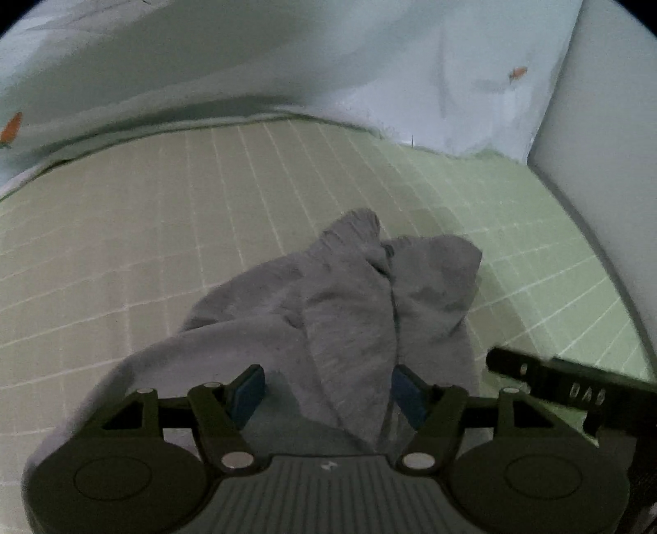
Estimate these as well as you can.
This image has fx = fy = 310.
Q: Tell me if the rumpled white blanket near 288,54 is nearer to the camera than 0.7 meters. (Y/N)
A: Y
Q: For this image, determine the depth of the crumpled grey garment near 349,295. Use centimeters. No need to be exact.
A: 24 centimeters
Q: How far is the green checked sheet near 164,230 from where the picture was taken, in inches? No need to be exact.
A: 11 inches
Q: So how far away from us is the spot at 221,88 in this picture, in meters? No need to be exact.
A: 0.34 meters
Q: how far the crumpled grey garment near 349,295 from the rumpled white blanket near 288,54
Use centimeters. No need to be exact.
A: 35 centimeters
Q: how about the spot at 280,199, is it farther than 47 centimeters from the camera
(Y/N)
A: N
